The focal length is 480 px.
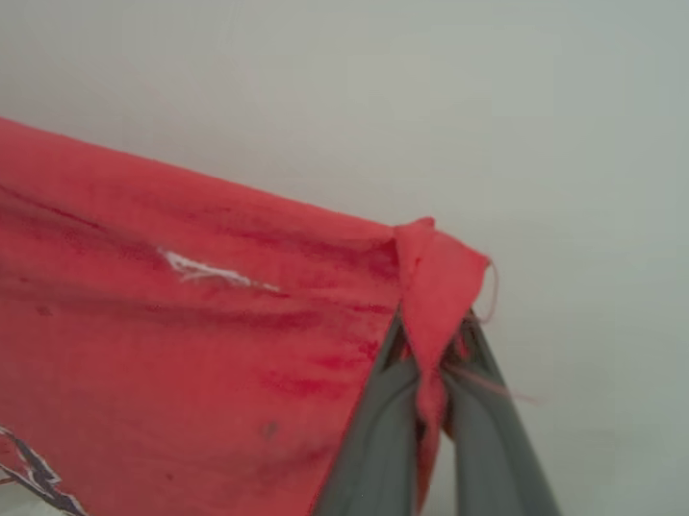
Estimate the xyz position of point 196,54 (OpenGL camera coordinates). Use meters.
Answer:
(-0.068, 0.095, -0.236)

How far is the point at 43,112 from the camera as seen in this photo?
0.901 feet

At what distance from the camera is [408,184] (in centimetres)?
23.9

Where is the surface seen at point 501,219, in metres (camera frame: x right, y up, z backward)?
(0.081, 0.020, -0.234)

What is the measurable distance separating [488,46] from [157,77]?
0.159m

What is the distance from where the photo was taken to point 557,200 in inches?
8.72

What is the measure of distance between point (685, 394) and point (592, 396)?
0.057 m

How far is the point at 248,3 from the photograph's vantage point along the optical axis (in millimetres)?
219

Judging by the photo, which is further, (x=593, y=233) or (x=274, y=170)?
(x=274, y=170)

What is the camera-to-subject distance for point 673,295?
0.747ft

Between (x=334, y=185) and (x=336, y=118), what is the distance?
1.35 inches

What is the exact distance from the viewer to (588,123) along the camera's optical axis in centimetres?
20.1

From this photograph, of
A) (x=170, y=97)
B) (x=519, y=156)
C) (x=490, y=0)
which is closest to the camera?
(x=490, y=0)

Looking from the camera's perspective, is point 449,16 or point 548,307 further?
point 548,307

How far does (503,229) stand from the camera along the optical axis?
0.237 metres

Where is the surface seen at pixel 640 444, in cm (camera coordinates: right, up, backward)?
(19.8, -12.7, -28.4)

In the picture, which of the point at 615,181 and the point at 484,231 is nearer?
the point at 615,181

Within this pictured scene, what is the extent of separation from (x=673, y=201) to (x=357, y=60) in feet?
0.541

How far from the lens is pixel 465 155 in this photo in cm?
22.4

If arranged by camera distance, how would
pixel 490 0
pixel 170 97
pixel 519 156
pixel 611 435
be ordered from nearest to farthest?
pixel 490 0 < pixel 519 156 < pixel 170 97 < pixel 611 435

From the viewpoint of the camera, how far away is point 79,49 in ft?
0.825

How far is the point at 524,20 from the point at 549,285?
134 millimetres

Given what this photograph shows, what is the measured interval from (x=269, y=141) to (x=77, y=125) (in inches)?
4.16
